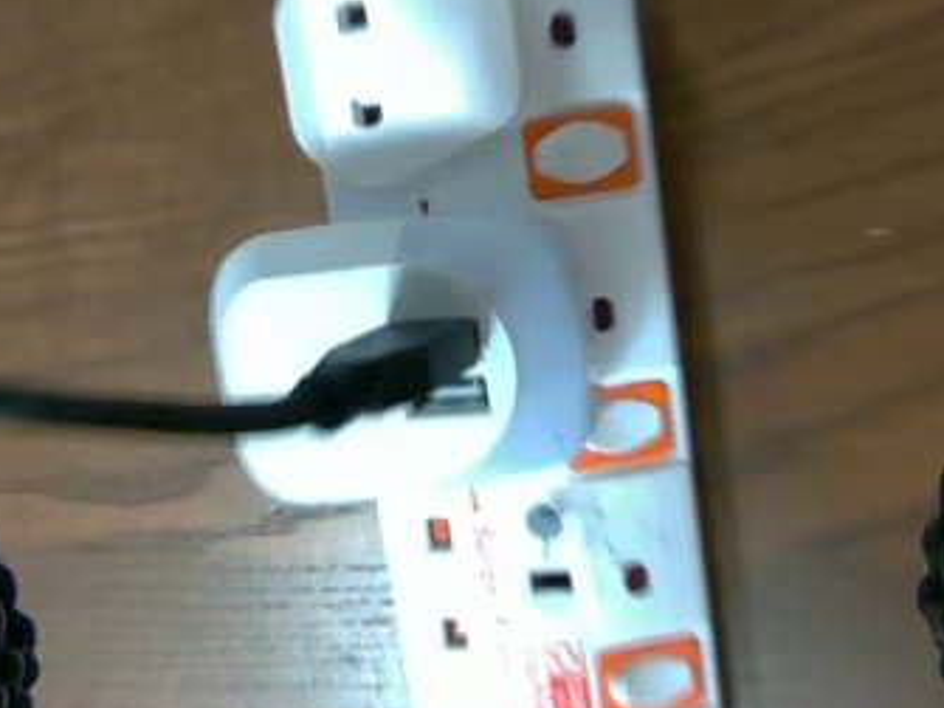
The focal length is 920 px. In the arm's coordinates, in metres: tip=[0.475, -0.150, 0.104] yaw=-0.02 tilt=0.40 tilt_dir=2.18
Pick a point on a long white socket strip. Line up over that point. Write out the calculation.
Long white socket strip: at (548, 571)
Where the gripper would land: (526, 437)
Error right in the image ≈ 0.000 m
Error up in the image ≈ -0.038 m
Image right, in the arm's axes = (cos(yaw), sin(yaw)) = (cos(-0.02), sin(-0.02)) = (1.000, -0.020)
Image up, in the arm's axes = (-sin(yaw), cos(yaw)) = (0.020, 1.000)
Move = error right × image right + error up × image up = 0.000 × (1.000, -0.020) + (-0.038) × (0.020, 1.000) = (-0.001, -0.038) m
Goal = tip + move = (0.475, -0.150) + (-0.001, -0.038) = (0.474, -0.188) m
Length of the move = √((-0.001)² + (-0.038)²) = 0.038 m
Lined up before the move (within 0.02 m)? 0.038 ≥ 0.02, so no
